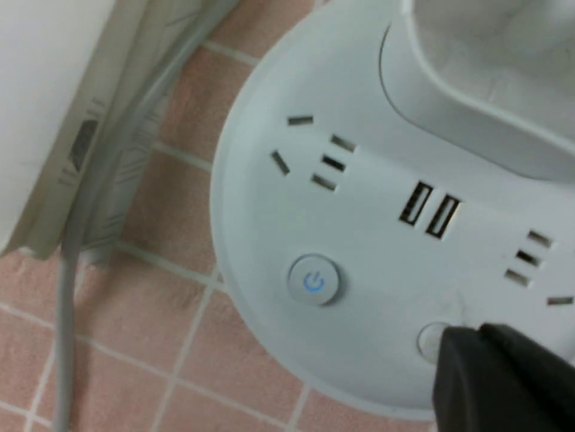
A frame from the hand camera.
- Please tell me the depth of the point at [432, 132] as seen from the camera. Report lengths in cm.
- 15.6 cm
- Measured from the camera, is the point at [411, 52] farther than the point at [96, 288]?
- no
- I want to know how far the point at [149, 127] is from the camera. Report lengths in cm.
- 19.5 cm
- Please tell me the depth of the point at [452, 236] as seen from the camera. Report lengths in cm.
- 16.1 cm
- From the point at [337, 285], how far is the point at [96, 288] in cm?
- 9.6 cm
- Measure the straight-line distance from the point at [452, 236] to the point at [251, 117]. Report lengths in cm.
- 6.9 cm
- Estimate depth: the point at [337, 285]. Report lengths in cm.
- 16.3 cm
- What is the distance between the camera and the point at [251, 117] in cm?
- 16.3 cm
